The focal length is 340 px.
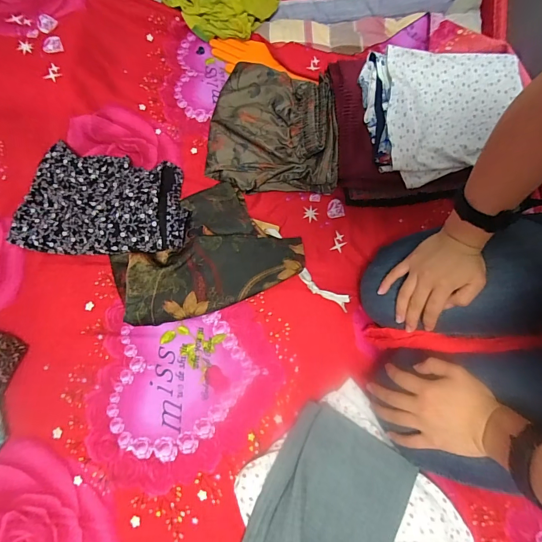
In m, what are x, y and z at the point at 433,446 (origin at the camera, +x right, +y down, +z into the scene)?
(0.189, 0.199, 0.423)

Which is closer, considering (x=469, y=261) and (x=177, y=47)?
(x=469, y=261)

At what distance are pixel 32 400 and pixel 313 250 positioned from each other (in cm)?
48.5

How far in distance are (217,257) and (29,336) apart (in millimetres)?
312

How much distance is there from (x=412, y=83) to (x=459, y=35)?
0.23 m

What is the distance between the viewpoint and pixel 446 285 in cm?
43.9

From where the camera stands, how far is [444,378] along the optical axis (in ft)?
1.41

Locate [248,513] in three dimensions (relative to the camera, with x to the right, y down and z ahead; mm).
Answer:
(-28, 311, 490)

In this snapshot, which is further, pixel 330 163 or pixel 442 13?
pixel 442 13

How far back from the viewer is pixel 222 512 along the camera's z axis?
19.78 inches

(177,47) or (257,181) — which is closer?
(257,181)

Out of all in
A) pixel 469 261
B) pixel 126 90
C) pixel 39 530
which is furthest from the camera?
pixel 126 90

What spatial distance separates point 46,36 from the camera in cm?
58.9

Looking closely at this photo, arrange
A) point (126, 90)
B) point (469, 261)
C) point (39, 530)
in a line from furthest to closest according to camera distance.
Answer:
point (126, 90) > point (39, 530) > point (469, 261)

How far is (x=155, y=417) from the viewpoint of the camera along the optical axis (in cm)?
52.9

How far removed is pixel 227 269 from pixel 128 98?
1.342 feet

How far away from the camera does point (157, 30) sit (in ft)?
2.20

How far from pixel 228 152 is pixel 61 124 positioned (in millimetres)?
311

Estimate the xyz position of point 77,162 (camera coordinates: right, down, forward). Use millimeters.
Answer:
(-343, -197, 595)

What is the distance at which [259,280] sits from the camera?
0.56 metres

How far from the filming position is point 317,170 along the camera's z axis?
601 mm

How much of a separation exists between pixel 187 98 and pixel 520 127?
58.0 cm

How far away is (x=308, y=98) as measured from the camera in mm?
633
